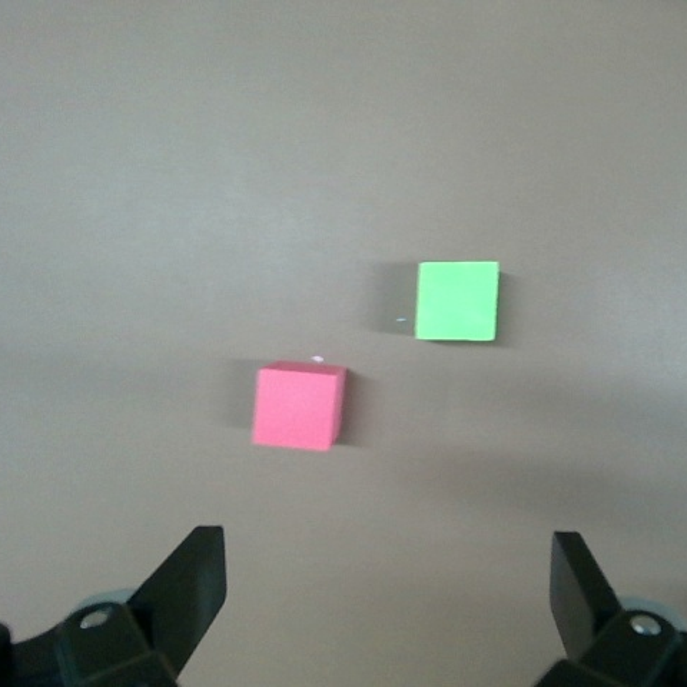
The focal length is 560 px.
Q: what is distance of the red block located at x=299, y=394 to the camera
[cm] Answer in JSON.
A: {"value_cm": 43.1}
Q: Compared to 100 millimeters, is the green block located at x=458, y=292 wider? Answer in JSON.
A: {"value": false}
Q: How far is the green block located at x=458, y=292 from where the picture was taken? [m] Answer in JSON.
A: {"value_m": 0.424}
